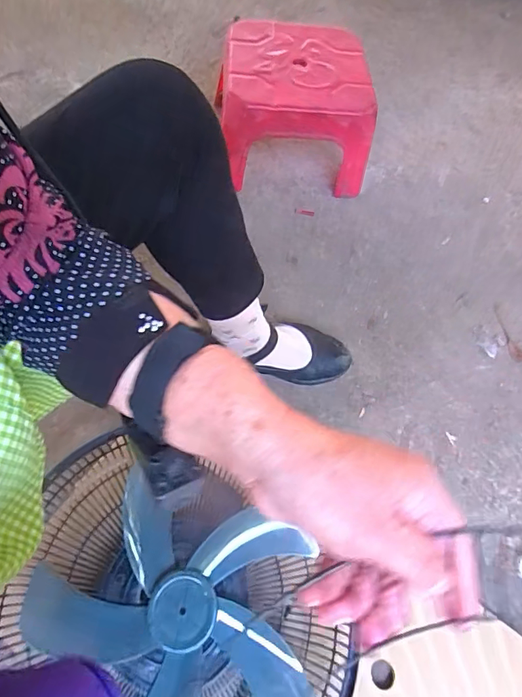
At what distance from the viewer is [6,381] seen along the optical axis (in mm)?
380

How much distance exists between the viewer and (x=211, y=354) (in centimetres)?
25.8

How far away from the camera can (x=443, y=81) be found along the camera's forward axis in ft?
3.774

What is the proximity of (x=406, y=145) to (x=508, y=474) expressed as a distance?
720mm

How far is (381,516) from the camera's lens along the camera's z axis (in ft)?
0.722

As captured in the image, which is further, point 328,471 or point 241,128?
point 241,128

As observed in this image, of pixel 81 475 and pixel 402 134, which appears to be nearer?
pixel 81 475

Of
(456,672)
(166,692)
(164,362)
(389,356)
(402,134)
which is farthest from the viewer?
(402,134)

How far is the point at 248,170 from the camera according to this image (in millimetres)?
904

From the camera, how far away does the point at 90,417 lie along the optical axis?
69.0 cm

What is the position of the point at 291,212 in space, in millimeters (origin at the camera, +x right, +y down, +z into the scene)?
(60, -271, 883)

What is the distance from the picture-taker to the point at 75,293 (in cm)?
27.7

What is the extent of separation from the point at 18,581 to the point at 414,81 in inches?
51.89

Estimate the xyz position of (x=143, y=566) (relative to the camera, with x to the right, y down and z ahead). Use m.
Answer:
(-0.143, 0.257, 0.588)

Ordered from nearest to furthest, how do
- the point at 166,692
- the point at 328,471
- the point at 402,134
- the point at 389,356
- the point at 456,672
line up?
1. the point at 328,471
2. the point at 166,692
3. the point at 456,672
4. the point at 389,356
5. the point at 402,134

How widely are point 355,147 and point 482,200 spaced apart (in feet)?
1.137

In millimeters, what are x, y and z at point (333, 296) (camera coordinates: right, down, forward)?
(129, -97, 815)

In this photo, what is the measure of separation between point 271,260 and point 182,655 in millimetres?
576

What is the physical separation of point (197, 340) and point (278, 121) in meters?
0.643

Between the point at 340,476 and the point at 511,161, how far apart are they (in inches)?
42.09

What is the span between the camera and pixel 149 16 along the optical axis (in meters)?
1.079

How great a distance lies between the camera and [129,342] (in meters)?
0.275

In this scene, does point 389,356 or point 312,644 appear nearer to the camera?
point 312,644
